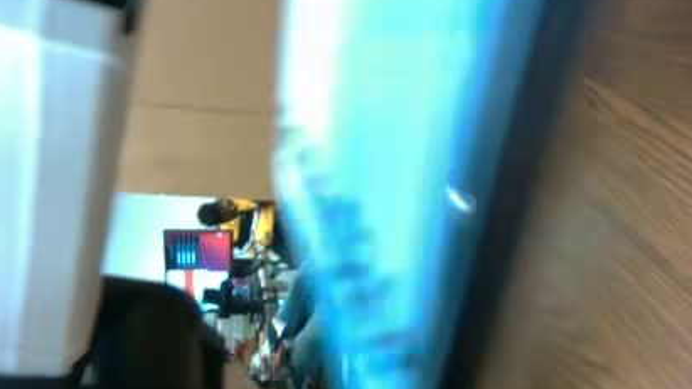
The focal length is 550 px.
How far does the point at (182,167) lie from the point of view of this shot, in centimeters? about 87.6 cm
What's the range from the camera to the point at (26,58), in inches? about 9.2 in
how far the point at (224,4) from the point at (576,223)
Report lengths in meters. about 0.579 m
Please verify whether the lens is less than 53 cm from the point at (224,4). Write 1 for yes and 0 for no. 0
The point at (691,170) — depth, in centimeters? about 29.8 cm
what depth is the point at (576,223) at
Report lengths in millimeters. about 391 mm
